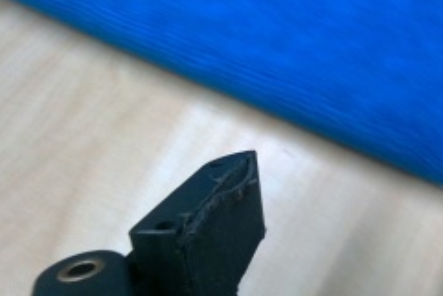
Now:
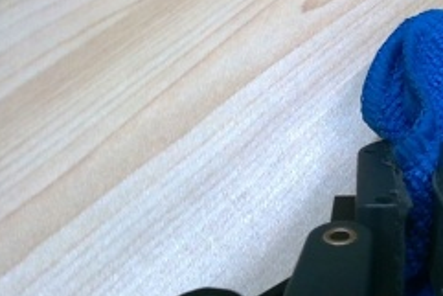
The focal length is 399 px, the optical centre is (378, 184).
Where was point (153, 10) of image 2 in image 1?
out of view
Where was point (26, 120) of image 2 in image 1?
out of view
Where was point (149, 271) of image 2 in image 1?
out of view
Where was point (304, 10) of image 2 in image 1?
out of view
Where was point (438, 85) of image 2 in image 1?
out of view
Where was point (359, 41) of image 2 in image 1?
out of view
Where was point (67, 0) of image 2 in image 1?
out of view
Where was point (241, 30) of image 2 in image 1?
out of view
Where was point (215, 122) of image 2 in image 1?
out of view
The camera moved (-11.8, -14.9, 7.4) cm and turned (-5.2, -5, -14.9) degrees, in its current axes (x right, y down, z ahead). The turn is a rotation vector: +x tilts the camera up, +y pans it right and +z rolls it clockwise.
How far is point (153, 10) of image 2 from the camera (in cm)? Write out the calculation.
In image 1: out of view, so can't triangulate
Estimated depth ≈ 13.0 cm
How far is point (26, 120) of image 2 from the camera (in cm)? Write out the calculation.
In image 1: out of view, so can't triangulate
Estimated depth ≈ 11.3 cm
